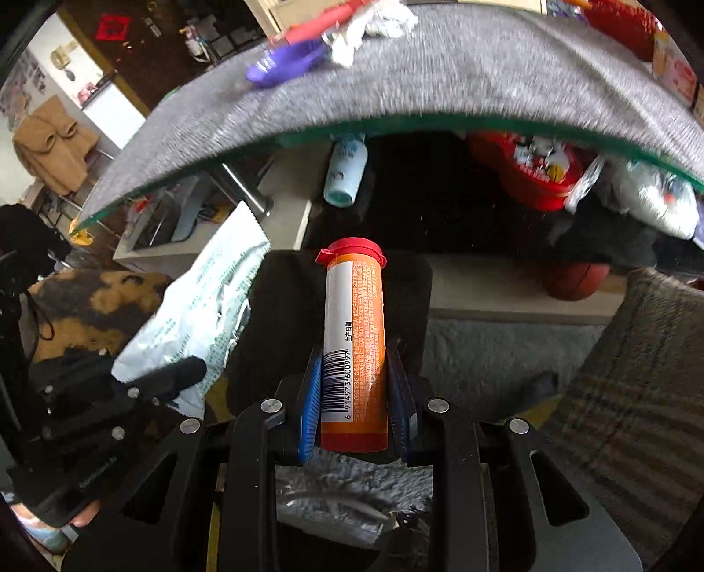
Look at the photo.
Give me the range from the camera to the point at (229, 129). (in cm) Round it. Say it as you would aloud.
Sixteen centimetres
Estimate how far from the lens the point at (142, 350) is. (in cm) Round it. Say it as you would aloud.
Eleven centimetres
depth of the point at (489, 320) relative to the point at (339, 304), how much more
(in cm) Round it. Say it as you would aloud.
Twenty-nine centimetres
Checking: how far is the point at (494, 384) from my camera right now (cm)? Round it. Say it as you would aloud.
Thirty-seven centimetres
